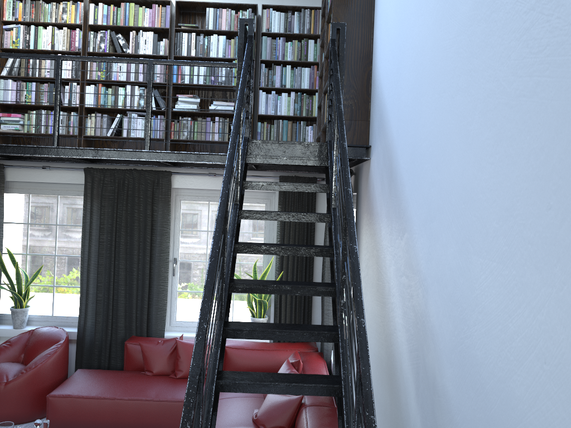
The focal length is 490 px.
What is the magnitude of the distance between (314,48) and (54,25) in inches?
108

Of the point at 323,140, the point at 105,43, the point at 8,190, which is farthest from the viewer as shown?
the point at 8,190

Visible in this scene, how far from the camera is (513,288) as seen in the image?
1.23 m

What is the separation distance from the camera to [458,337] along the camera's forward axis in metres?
1.59

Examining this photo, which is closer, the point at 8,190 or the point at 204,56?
the point at 204,56

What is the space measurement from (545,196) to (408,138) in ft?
4.15

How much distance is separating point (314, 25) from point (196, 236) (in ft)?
8.59

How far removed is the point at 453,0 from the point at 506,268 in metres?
1.02

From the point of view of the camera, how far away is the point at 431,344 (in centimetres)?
185

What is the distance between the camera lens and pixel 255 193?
553 cm

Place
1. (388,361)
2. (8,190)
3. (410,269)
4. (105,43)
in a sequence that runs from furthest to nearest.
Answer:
(8,190)
(105,43)
(388,361)
(410,269)

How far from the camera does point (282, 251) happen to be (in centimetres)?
264

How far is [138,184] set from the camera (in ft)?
17.4

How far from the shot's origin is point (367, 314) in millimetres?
3196

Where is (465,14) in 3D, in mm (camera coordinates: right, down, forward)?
(599, -598, 1641)

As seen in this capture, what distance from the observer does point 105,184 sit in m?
5.28

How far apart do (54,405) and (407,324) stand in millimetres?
3524

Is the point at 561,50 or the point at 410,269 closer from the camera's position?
the point at 561,50

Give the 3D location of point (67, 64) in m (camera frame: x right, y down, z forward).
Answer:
(-2.27, -1.35, 5.14)

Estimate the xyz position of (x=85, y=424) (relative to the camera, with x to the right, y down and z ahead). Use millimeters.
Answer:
(-1733, 2001, 4283)

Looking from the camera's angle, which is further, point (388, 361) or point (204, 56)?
point (204, 56)

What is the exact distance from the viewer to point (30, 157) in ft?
17.5

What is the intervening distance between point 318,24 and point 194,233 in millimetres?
2624
